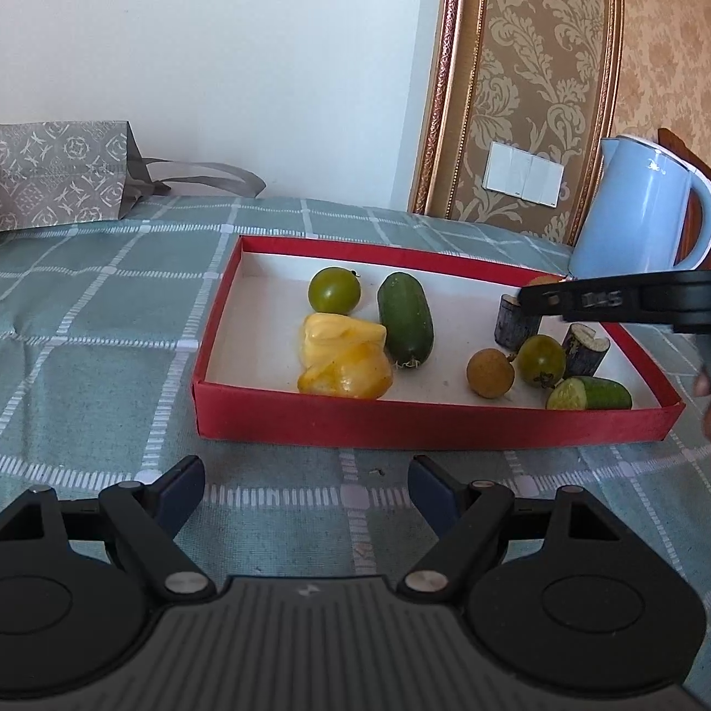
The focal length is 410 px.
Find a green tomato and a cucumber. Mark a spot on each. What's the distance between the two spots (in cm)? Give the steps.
Green tomato: at (334, 290), depth ≈ 26.8 cm
Cucumber: at (404, 312), depth ≈ 24.2 cm
Difference in the image plane ≈ 4.5 cm
Depth difference = 26.8 − 24.2 = 2.6 cm
Distance = √(difference in the image plane² + depth difference²) = √(4.5² + 2.6²) = 5.2 cm
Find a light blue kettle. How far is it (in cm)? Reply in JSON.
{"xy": [632, 231], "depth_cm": 39.0}
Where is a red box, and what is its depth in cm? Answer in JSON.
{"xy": [246, 398], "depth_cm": 16.8}
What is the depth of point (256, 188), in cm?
54.3
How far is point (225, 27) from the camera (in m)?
0.514
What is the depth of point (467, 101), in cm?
53.7
